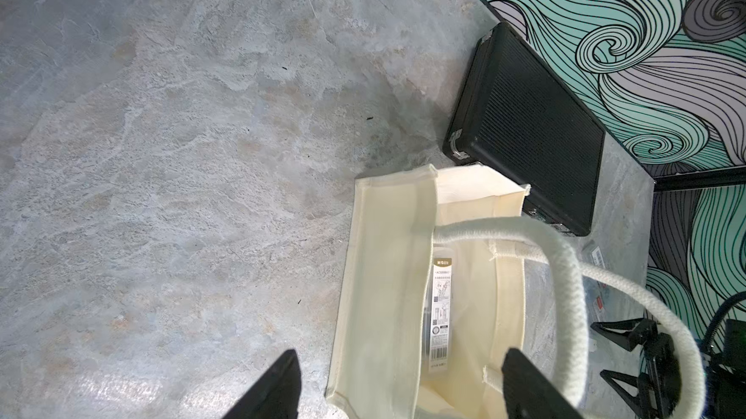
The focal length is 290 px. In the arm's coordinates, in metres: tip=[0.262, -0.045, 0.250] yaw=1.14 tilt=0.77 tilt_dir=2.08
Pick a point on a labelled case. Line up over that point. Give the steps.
Labelled case: at (523, 126)
Where the gripper would land: (289, 273)
Offset right in the picture ≈ 0.318 m
Offset up in the picture ≈ 0.190 m
Picture right, in the arm's axes = (cos(yaw), sin(yaw)) = (cos(1.14), sin(1.14)) = (0.418, 0.909)
Picture up, in the arm's axes = (-sin(yaw), cos(yaw)) = (-0.909, 0.418)
Move = offset right × picture right + offset up × picture up = 0.318 × (0.418, 0.909) + 0.190 × (-0.909, 0.418) = (-0.040, 0.368) m
New position = tip + move = (0.262, -0.045) + (-0.040, 0.368) = (0.222, 0.323) m
Length of the move = √((-0.040)² + 0.368²) = 0.370 m
Lined up already (within 0.02 m)? 0.370 ≥ 0.02, so no
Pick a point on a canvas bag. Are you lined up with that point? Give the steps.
Canvas bag: at (402, 412)
Where the gripper would land: (289, 273)
Offset right in the picture ≈ 0.061 m
Offset up in the picture ≈ -0.083 m
Picture right, in the arm's axes = (cos(yaw), sin(yaw)) = (cos(1.14), sin(1.14)) = (0.418, 0.909)
Picture up, in the arm's axes = (-sin(yaw), cos(yaw)) = (-0.909, 0.418)
Move = offset right × picture right + offset up × picture up = 0.061 × (0.418, 0.909) + (-0.083) × (-0.909, 0.418) = (0.101, 0.021) m
New position = tip + move = (0.262, -0.045) + (0.101, 0.021) = (0.363, -0.024) m
Length of the move = √(0.101² + 0.021²) = 0.103 m
Lined up (within 0.02 m)? 0.103 ≥ 0.02, so no
